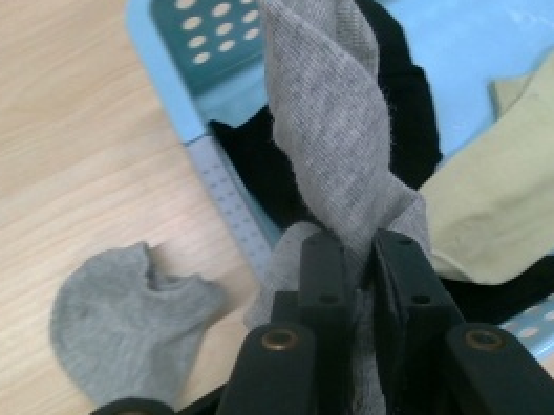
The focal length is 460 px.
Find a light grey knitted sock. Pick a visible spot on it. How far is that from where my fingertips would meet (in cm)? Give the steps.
Where the fingertips would meet: at (354, 265), depth ≈ 11.2 cm
Light grey knitted sock: at (131, 313), depth ≈ 22.3 cm
Forward = object depth − fingertip depth = 22.3 − 11.2 = 11.1 cm
Right of the fingertips ≈ -9.9 cm
Down from the fingertips ≈ 3.1 cm
Distance = √(forward² + right² + down²) = √(11.1² + (-9.9)² + 3.1²) = 15.2 cm
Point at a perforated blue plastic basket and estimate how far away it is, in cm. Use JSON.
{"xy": [483, 32], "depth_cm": 28.4}
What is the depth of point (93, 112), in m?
0.249
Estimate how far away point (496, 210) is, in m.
0.266
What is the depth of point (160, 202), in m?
0.251
